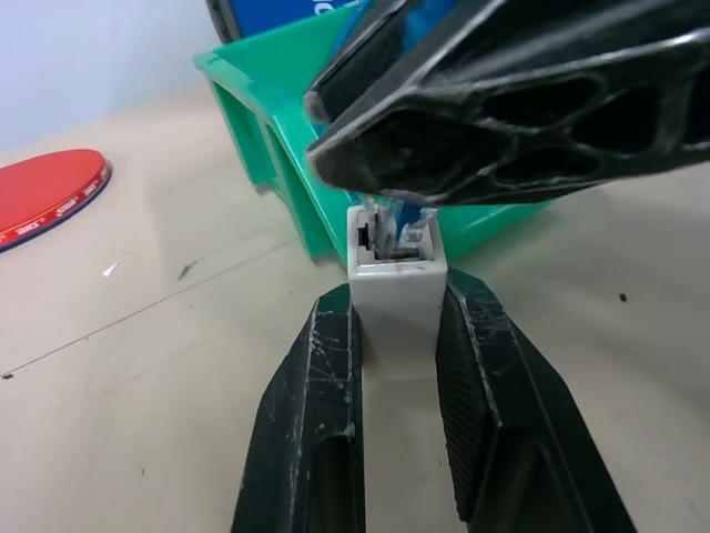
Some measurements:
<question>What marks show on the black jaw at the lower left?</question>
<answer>pale scratches and scuffs</answer>
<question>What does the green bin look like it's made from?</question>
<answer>It looks like molded plastic.</answer>
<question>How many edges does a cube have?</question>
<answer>12 edges</answer>
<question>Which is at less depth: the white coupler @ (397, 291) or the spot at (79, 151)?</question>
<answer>the white coupler @ (397, 291)</answer>
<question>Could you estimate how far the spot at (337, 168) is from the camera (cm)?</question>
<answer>about 7 centimetres</answer>
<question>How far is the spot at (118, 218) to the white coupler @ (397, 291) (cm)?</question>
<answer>about 26 centimetres</answer>
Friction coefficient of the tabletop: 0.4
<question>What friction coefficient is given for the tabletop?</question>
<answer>0.4</answer>
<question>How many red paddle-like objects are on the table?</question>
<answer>There is one, at the left edge.</answer>
